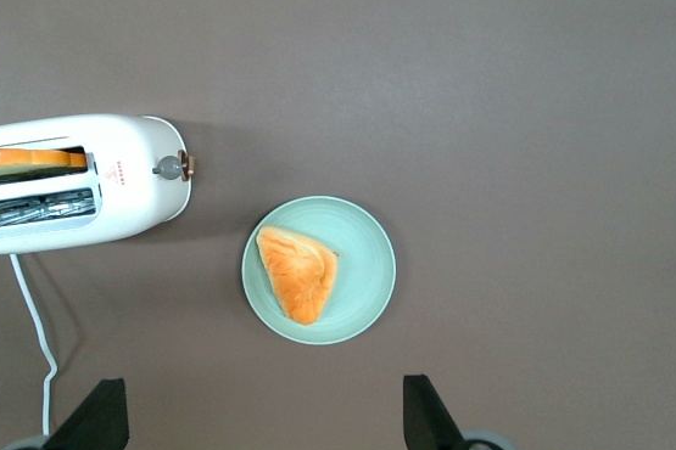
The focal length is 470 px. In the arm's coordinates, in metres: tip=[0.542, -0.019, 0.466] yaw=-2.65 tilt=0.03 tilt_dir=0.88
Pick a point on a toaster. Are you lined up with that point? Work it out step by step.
Toaster: pixel (129, 189)
Where the gripper would land: (302, 203)
Offset right in the picture ≈ -0.165 m
Offset up in the picture ≈ 0.036 m
Picture right, in the arm's axes = (cos(yaw), sin(yaw)) = (cos(-2.65), sin(-2.65)) = (-0.882, -0.472)
Picture up, in the arm's axes = (-sin(yaw), cos(yaw)) = (0.472, -0.882)
Move = offset right × picture right + offset up × picture up = -0.165 × (-0.882, -0.472) + 0.036 × (0.472, -0.882) = (0.163, 0.046) m
New position = tip + move = (0.542, -0.019) + (0.163, 0.046) = (0.705, 0.027) m
Length of the move = √(0.163² + 0.046²) = 0.169 m
Lined up (within 0.02 m)? 0.169 ≥ 0.02, so no
